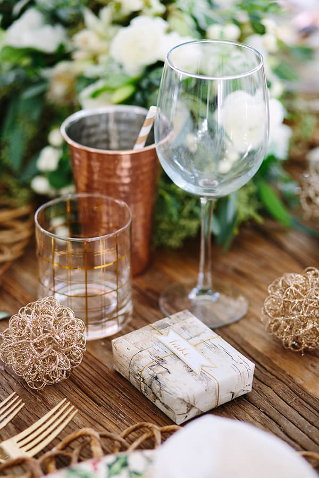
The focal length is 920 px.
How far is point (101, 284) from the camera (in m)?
0.78
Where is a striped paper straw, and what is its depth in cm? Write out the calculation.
Position in the image: (145, 128)
Edge pixels: (137, 148), (154, 106)
Size in pixels = sqrt((154 - 137)^2 + (148 - 106)^2) = 45 px
Real size ≈ 3.8 cm
Depth = focal length * real size / size in pixels = 920 * 3.8 / 45 = 77.7 cm
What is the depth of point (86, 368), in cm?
71.6
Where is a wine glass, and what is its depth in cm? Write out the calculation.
Position in the image: (210, 150)
Edge pixels: (206, 322), (214, 40)
Size in pixels = sqrt((214 - 206)^2 + (322 - 40)^2) = 282 px
Real size ≈ 22.1 cm
Depth = focal length * real size / size in pixels = 920 * 22.1 / 282 = 72.1 cm
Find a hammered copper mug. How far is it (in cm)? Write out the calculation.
Position in the image: (117, 165)
Edge pixels: (93, 110), (149, 259)
Size in pixels = sqrt((149 - 93)^2 + (259 - 110)^2) = 159 px
Real size ≈ 14.1 cm
Depth = focal length * real size / size in pixels = 920 * 14.1 / 159 = 81.6 cm
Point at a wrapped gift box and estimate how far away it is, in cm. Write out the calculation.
Position in the image: (183, 366)
Edge pixels: (112, 346), (251, 385)
Size in pixels = sqrt((251 - 112)^2 + (385 - 346)^2) = 144 px
Real size ≈ 10.6 cm
Depth = focal length * real size / size in pixels = 920 * 10.6 / 144 = 67.7 cm
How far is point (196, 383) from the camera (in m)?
0.66
